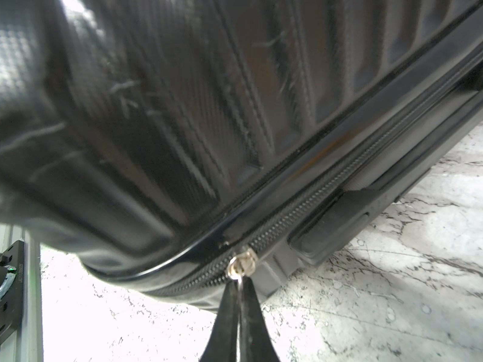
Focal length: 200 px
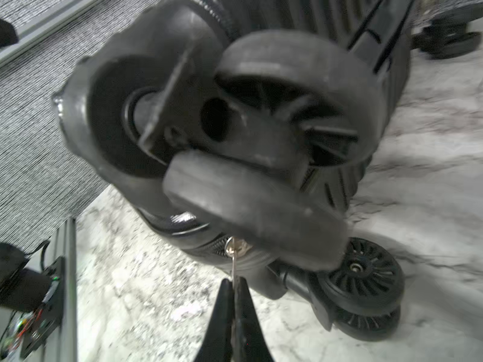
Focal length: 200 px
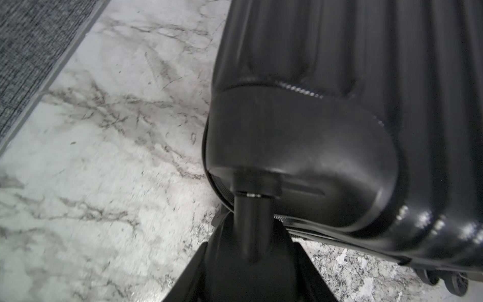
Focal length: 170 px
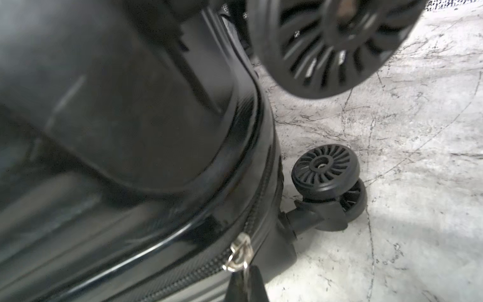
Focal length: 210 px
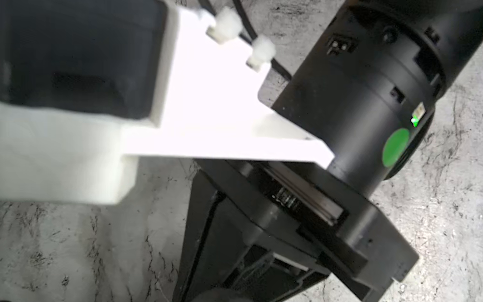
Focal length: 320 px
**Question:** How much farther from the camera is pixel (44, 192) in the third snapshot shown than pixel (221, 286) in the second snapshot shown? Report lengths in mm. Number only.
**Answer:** 132

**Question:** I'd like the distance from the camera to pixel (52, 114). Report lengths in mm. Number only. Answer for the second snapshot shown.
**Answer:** 569

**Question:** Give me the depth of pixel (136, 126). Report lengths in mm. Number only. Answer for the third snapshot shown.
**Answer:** 256

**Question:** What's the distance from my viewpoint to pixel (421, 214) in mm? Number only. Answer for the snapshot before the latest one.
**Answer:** 158

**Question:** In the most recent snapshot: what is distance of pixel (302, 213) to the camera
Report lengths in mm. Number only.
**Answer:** 102

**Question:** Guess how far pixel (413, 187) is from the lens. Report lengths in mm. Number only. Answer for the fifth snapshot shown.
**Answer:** 264

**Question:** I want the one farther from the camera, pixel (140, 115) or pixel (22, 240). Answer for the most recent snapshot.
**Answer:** pixel (22, 240)

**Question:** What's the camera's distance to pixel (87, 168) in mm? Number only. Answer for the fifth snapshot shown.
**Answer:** 70

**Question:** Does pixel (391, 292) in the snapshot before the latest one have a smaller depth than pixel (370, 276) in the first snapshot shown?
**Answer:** Yes.

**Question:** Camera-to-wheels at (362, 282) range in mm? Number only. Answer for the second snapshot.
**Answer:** 140

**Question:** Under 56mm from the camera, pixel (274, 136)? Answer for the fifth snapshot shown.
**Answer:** No.

